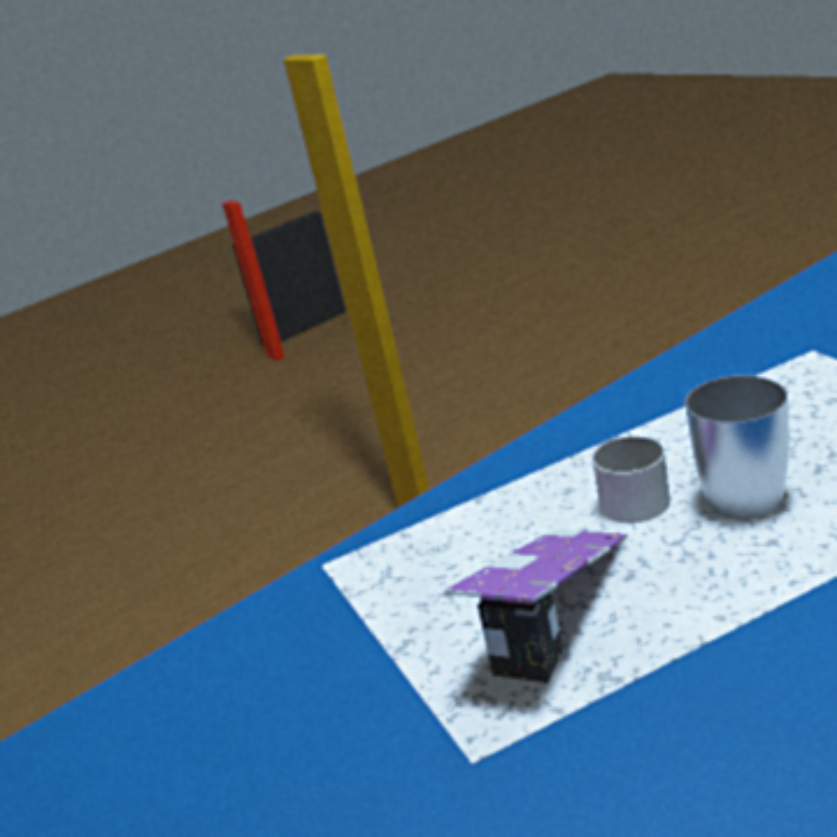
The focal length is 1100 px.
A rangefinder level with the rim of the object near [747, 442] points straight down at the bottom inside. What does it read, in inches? ~4.1 in
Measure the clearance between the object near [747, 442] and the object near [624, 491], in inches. ~0.9 in
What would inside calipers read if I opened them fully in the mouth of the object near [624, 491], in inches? ~2.5 in
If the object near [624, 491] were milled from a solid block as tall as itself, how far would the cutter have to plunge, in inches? ~1.9 in
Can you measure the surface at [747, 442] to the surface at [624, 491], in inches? ~4.8 in
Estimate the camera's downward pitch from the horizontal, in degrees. ~27 degrees
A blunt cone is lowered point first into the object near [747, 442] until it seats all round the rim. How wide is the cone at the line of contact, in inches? ~3.3 in
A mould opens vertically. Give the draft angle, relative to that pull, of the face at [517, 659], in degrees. ~0 degrees
